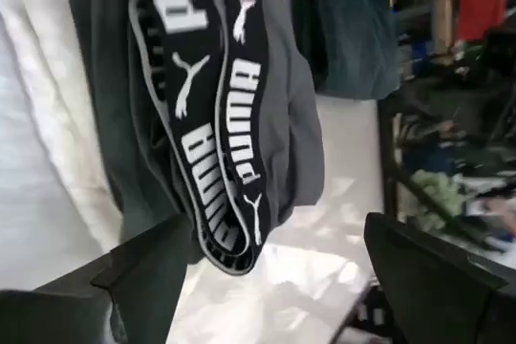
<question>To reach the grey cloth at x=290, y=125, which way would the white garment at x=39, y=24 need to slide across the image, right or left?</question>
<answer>right</answer>
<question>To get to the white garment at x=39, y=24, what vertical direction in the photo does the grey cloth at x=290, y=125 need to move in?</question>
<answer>up</answer>
